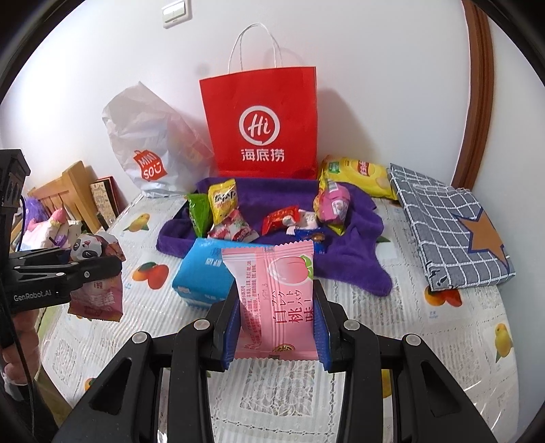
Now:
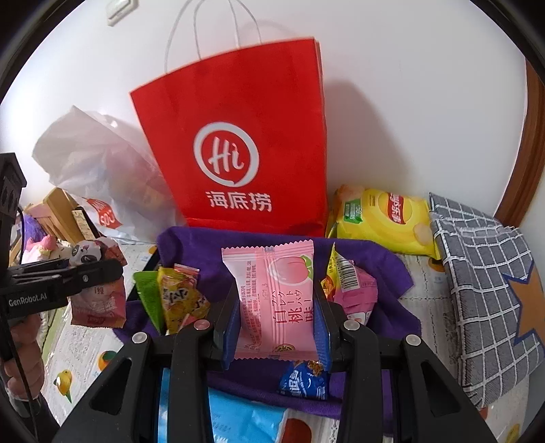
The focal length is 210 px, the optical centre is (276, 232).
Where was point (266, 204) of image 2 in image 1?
[280, 157]
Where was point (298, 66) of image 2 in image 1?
[305, 80]
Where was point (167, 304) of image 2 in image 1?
[219, 204]
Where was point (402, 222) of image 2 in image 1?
[367, 175]
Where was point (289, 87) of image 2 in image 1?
[300, 90]
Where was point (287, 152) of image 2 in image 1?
[296, 124]
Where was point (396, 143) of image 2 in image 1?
[363, 128]
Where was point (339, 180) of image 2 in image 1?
[325, 151]
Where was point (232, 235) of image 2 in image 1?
[255, 180]
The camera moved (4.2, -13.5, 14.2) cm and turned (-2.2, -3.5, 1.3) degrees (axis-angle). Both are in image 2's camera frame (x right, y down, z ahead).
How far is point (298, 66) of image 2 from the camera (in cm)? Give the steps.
Match in image 1: (305, 80)
Lens distortion: too large to triangulate
Depth ≈ 13.6 cm
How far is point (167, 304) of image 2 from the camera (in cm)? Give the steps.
Match in image 1: (219, 204)
Lens distortion: too large to triangulate
Depth ≈ 19.4 cm
